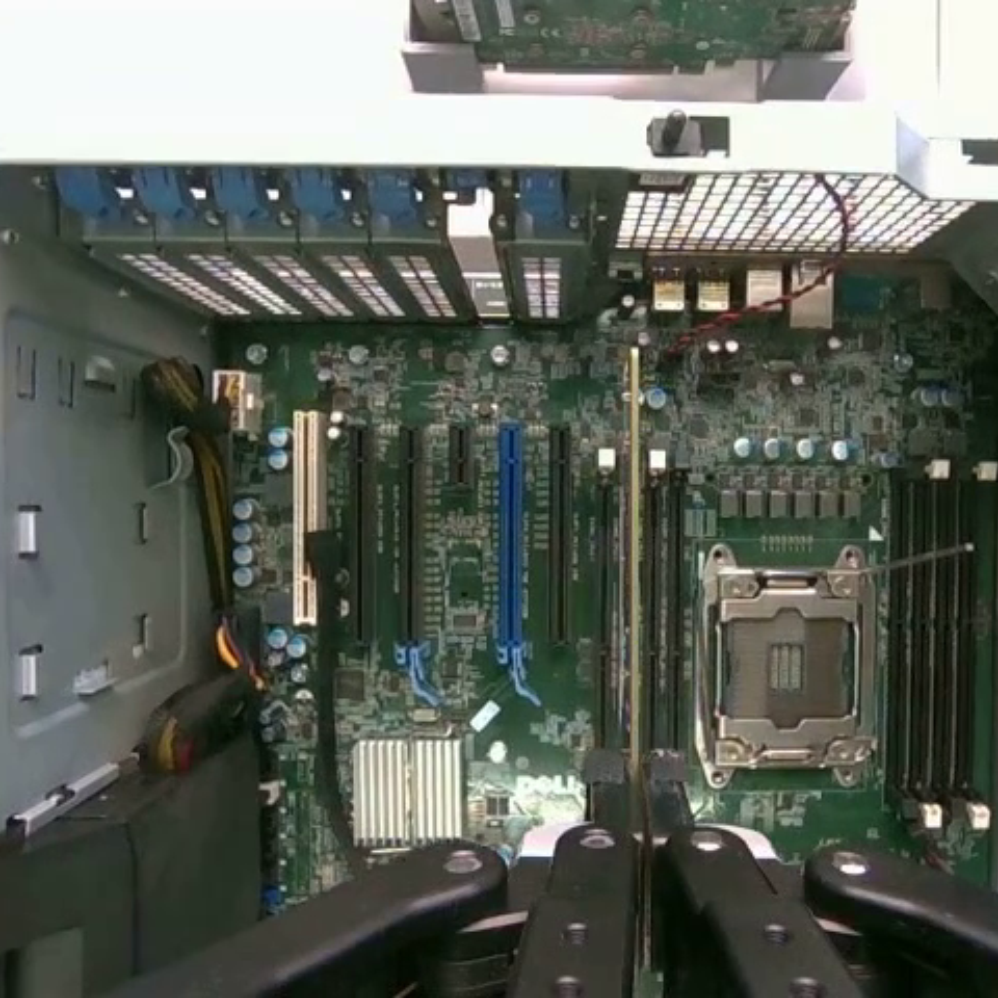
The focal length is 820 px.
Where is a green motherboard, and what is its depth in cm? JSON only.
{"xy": [470, 448], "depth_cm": 33.3}
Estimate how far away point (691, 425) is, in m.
0.344
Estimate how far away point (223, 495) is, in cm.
32.6
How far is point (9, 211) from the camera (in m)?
0.208
